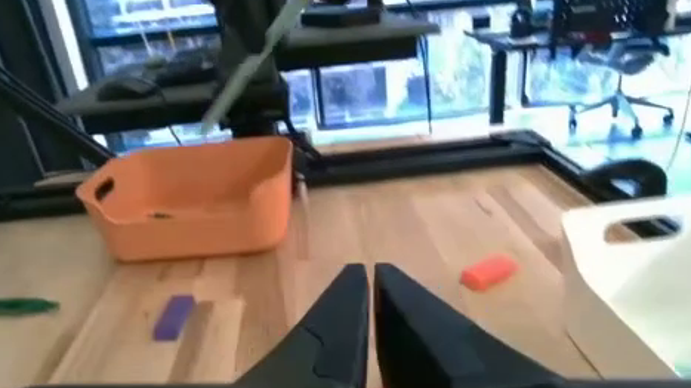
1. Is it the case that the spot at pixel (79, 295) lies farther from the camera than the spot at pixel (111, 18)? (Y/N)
N
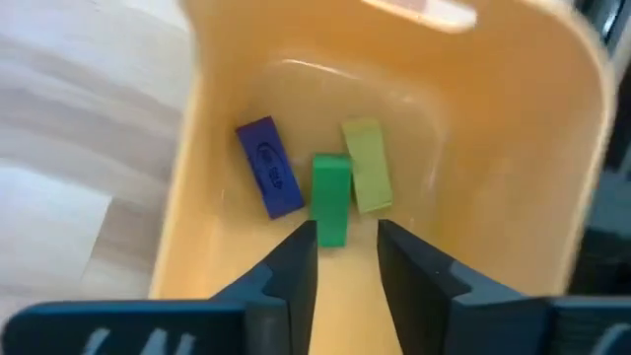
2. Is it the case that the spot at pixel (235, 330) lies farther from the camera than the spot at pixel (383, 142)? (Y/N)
N
